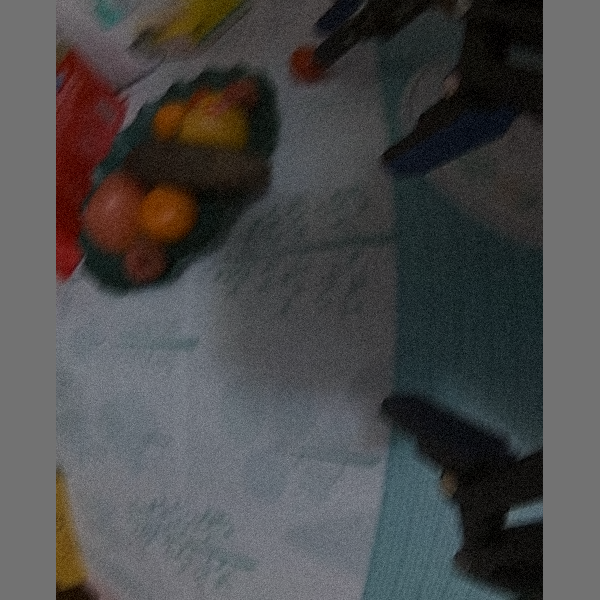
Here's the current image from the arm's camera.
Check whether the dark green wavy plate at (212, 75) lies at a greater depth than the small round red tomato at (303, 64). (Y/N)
Y

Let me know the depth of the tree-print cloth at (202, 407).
The depth is 19.7 centimetres.

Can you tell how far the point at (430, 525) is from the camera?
Approximately 13.1 centimetres.

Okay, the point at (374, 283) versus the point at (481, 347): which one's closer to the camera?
The point at (481, 347) sits closer.

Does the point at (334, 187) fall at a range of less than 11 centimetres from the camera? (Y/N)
N

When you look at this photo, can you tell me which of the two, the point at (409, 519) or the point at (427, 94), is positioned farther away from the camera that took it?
That would be the point at (427, 94).

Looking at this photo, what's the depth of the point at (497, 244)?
15.3 centimetres.

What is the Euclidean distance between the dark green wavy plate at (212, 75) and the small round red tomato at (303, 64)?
Roughly 11.0 centimetres in a straight line.

